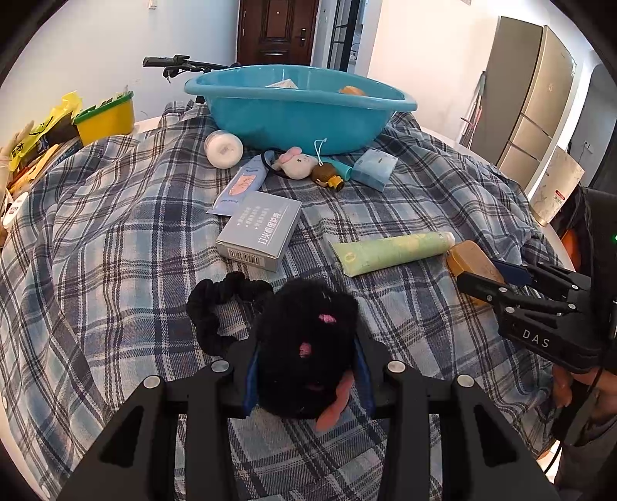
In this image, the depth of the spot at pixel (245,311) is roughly 13.8 cm.
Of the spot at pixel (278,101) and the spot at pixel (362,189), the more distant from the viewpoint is the spot at pixel (362,189).
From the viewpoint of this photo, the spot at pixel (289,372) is 8.5 cm away.
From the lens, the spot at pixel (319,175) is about 22.9 cm away.
